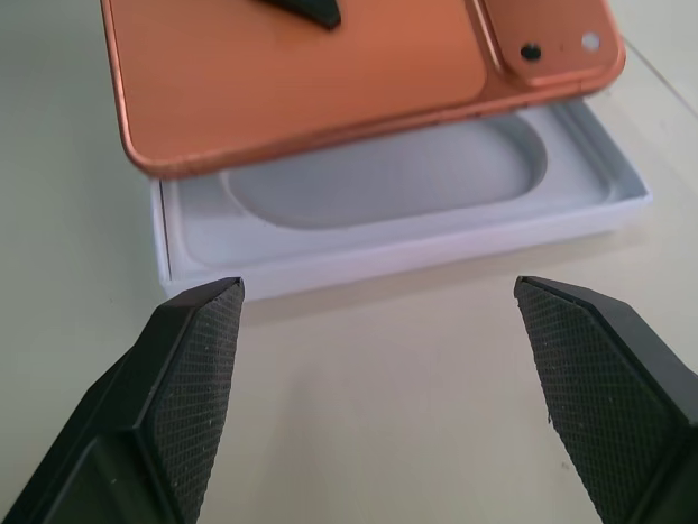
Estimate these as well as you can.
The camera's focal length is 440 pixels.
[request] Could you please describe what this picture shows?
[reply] An orange phone is held above a shallow white box on a pale surface, with two dark gripper fingers with textured pads in the foreground.
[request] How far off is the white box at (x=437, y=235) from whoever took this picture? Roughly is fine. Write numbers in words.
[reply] one hundred seventy-five millimetres
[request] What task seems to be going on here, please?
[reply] Packing or unpacking a phone
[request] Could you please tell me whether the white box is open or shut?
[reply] The white box is open.
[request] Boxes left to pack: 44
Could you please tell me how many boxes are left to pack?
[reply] There are 44 boxes left to pack.
